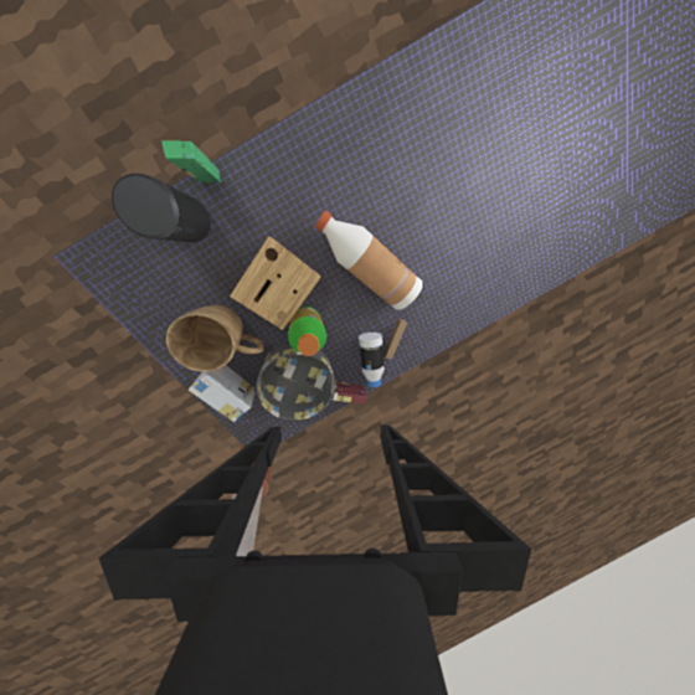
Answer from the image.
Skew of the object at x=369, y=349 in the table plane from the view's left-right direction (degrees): 83
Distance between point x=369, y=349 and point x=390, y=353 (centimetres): 6.4
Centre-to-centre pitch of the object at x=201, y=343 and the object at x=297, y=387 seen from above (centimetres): 17.2
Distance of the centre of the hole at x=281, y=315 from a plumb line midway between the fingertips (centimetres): 4.7
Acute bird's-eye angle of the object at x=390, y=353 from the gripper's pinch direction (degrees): 70
